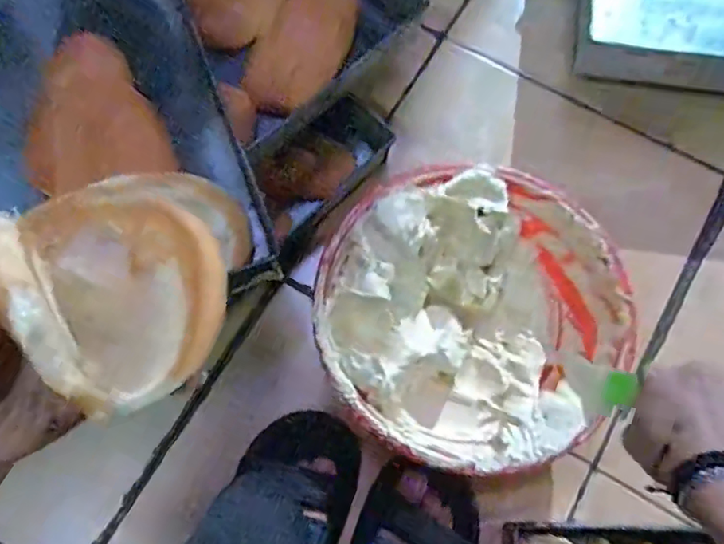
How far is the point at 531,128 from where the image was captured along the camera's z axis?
735mm

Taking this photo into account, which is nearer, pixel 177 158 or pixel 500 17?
pixel 177 158

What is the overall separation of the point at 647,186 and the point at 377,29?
387 mm

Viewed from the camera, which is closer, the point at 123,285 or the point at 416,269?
the point at 123,285

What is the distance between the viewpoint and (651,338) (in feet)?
2.126

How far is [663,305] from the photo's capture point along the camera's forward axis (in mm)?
661

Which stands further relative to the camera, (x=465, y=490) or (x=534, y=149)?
(x=534, y=149)

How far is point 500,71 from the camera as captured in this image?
0.743 m

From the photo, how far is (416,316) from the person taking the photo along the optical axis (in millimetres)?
591

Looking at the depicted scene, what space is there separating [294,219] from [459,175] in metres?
0.191

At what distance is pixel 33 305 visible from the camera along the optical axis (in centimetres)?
22.1

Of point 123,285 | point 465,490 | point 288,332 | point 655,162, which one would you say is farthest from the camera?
point 655,162

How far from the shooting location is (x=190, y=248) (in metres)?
0.262

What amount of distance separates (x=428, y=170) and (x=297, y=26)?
9.93 inches

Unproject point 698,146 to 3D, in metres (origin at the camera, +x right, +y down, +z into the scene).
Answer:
(0.411, -0.154, 0.704)

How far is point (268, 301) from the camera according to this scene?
63.1 cm

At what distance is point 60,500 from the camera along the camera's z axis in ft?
2.092

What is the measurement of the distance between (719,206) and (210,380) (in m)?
0.636

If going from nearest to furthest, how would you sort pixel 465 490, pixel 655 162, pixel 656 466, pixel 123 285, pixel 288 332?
pixel 123 285
pixel 656 466
pixel 465 490
pixel 288 332
pixel 655 162

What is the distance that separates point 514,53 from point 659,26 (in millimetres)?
166

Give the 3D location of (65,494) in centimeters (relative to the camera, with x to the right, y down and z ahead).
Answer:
(-35.4, 26.6, 64.0)

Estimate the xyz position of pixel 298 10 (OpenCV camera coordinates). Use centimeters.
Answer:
(-7.8, -31.9, 67.3)

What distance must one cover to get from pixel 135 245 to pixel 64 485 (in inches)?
20.08
